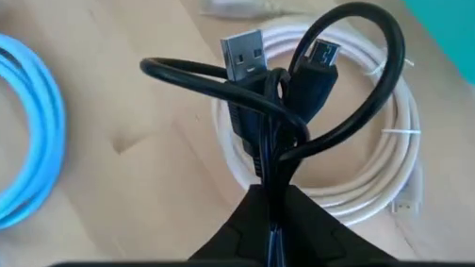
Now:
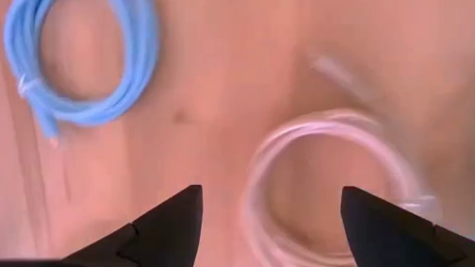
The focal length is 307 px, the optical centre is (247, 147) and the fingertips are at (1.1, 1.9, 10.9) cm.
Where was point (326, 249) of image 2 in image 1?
[350, 176]
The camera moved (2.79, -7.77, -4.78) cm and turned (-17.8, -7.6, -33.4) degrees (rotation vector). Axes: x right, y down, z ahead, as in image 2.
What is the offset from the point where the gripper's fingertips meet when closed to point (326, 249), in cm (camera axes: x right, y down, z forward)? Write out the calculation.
Match in image 1: (350, 176)
Lens distortion: small
Without the rotation = (350, 176) rotated by (17.8, 7.6, 33.4) degrees = (387, 151)
Shift in y = 151 - 249 = -98 px
Pixels from centre = 151 - 147 = 4 px
Depth = (focal length * move down - pixels from centre * move ahead) / shift = (307 * (-7.77) - 4 * (-4.78)) / (-98) = (-2385.39 - (-19.12)) / (-98) = -2366.27 / (-98) = 24.1 cm
Right of the camera = (x - centre x) * depth / focal length = (326 - 247) * 24.1 / 307 = 6.2 cm
Down from the camera = (y - centre y) * depth / focal length = (249 - 147) * 24.1 / 307 = 8.0 cm
Offset = (right, down, depth) - fingertips = (6.2, 8.0, 24.1) - (1.1, 1.9, 10.9) = (5.1, 6.1, 13.2) cm
If I closed now, would that point be between the fingertips? no
